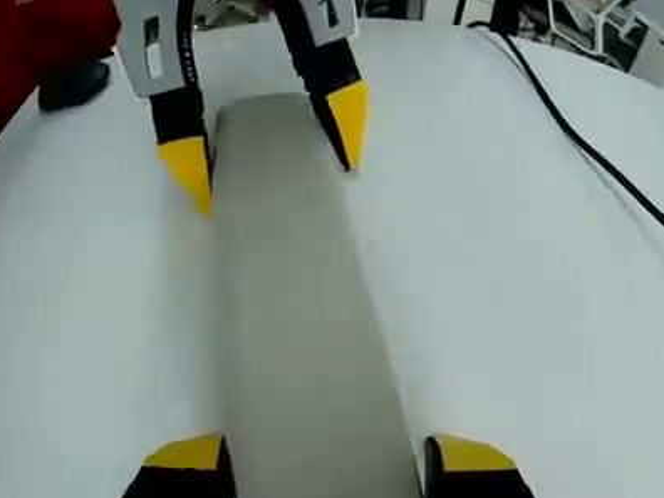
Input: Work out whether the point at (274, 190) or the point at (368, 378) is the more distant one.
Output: point at (274, 190)
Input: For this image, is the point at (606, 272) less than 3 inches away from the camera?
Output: no
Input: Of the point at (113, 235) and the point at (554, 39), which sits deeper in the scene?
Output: point at (554, 39)
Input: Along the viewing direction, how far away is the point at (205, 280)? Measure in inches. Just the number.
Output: 6.0
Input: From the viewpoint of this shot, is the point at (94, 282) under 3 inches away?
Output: no
